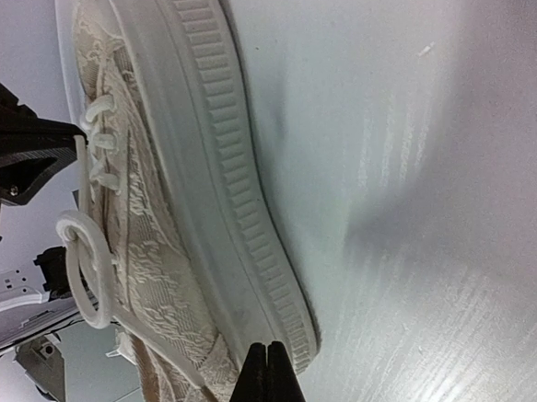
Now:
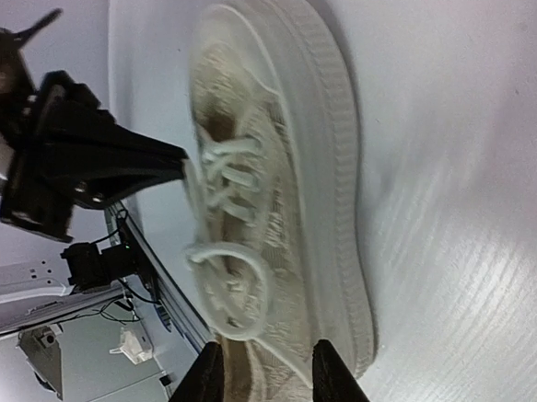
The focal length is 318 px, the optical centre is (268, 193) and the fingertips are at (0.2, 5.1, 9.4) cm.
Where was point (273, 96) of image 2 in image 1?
[119, 42]
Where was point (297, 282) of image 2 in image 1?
[173, 256]
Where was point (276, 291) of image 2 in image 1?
[148, 268]
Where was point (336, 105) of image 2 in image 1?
[199, 37]
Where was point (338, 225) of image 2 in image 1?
[227, 183]
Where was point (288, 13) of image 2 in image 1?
out of view
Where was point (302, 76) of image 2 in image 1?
[149, 12]
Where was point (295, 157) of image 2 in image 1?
[145, 105]
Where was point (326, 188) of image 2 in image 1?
[195, 136]
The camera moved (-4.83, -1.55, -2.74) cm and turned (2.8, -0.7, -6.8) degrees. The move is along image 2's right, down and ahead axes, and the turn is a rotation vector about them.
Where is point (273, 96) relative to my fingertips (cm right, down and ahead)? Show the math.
Match in image 1: (119, 42)
Lens distortion: too large to triangulate
Estimated depth ~ 12.7 cm
Right of the camera = (x - centre x) * depth / focal length = (273 - 268) * 12.7 / 318 = 0.2 cm
Down from the camera = (y - centre y) * depth / focal length = (96 - 193) * 12.7 / 318 = -3.9 cm
Offset = (right, down, depth) - fingertips = (0.2, -3.9, 12.7) - (0.2, 5.1, 9.4) = (0.0, -9.0, 3.3) cm
Between the fingers? no
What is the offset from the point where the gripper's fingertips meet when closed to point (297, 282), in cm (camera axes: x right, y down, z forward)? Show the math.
Match in image 1: (173, 256)
Lens distortion: small
Corrected for the turn = (173, 256) rotated by (-2.8, 0.7, 6.8) degrees = (169, 260)
Shift in x = 169 - 297 = -128 px
Pixels from centre = 169 - 268 = -99 px
Depth = (focal length * move right - pixels from centre * move ahead) / shift = (318 * (-4.83) - (-99) * (-2.74)) / (-128) = (-1535.94 - 271.26) / (-128) = -1807.2 / (-128) = 14.1 cm
Right of the camera ~ 1.3 cm
Down from the camera ~ 4.1 cm
Offset = (right, down, depth) - fingertips = (1.3, 4.1, 14.1) - (0.2, 5.1, 9.4) = (1.1, -1.0, 4.7) cm
Between the fingers? no
